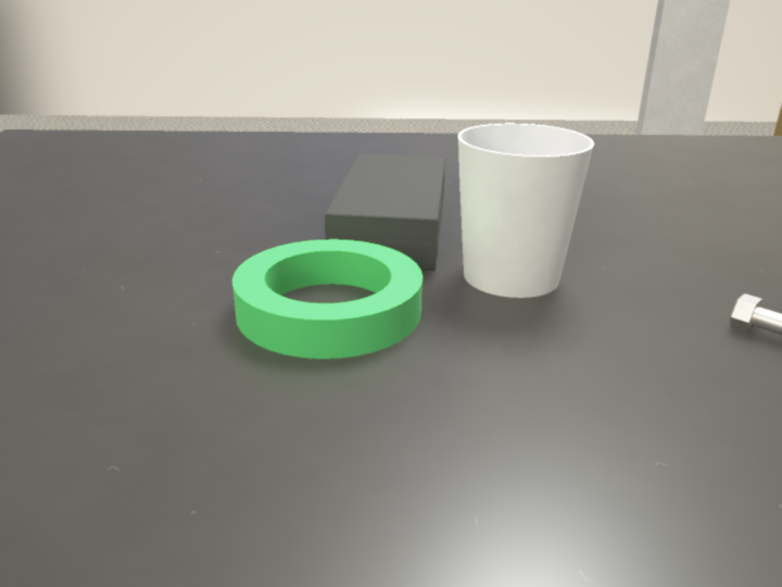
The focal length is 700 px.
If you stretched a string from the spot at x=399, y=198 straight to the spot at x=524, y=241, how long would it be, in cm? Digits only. 11
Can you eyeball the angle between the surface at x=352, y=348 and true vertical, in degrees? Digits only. 0
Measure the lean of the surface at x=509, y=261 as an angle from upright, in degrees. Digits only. 6
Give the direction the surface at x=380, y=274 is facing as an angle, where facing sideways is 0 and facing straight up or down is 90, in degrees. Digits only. 0
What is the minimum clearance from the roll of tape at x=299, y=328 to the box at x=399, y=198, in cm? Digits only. 1
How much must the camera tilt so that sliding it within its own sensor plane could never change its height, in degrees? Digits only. 64
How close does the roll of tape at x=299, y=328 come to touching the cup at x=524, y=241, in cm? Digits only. 4
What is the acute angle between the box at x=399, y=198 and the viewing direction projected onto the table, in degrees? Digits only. 5
